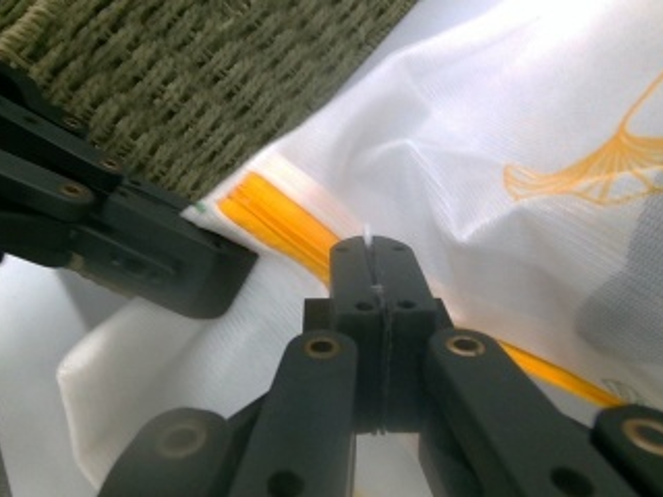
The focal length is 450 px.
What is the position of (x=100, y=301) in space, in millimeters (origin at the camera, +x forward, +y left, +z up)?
(259, 134, -31)

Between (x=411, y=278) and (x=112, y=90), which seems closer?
(x=411, y=278)

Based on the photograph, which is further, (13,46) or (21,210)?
(13,46)

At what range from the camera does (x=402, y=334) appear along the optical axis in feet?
0.245

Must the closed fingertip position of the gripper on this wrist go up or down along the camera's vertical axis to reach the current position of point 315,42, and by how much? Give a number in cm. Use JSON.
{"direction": "up", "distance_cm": 11.5}

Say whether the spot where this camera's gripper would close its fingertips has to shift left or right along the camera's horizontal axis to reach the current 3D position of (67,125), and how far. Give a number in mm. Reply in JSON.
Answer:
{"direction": "left", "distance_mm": 88}

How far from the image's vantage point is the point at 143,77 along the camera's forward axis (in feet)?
0.639

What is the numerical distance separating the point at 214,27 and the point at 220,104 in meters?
0.034

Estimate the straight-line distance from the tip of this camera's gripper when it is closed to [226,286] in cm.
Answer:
3.4

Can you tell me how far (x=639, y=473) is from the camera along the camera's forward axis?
0.049 metres

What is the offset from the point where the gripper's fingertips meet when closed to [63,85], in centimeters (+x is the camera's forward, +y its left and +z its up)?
(6.6, 11.6, 7.2)

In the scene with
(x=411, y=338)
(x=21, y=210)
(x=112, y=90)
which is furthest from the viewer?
(x=112, y=90)

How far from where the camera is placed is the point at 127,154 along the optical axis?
0.671 feet

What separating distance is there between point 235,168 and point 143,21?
7.9cm

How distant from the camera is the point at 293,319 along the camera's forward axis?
0.376 ft

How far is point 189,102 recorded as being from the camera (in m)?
0.211

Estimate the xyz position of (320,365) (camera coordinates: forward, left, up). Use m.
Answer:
(0.065, 0.002, -0.017)

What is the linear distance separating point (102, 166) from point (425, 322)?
3.62 inches

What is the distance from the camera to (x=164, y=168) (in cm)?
21.7

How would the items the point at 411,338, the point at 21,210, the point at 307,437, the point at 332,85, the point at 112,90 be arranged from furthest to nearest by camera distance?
the point at 332,85 → the point at 112,90 → the point at 21,210 → the point at 411,338 → the point at 307,437

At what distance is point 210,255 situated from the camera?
0.381 feet

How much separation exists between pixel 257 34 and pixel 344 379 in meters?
0.200

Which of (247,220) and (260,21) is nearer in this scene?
(247,220)

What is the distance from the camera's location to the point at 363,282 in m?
0.083

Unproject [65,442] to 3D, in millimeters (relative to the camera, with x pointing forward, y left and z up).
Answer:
(223, 133, -97)

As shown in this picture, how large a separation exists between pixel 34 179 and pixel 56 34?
106mm

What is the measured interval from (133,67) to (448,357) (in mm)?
186
